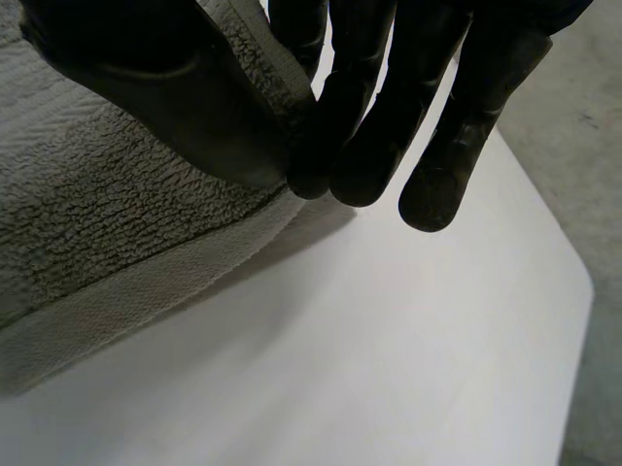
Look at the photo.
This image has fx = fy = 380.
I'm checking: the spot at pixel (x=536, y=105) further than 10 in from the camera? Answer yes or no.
yes

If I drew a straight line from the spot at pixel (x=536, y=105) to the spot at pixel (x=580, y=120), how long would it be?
I'd say 64 mm.

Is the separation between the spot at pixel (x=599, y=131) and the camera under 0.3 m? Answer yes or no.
no

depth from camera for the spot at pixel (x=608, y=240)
Close to 586 mm.

